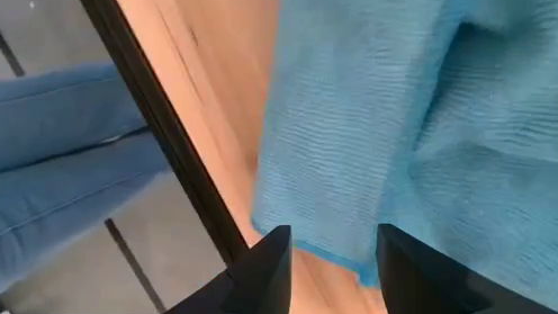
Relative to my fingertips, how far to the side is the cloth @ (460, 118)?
That's 41mm right.
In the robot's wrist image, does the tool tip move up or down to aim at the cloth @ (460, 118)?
Shift up.
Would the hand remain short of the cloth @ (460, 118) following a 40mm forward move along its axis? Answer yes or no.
No
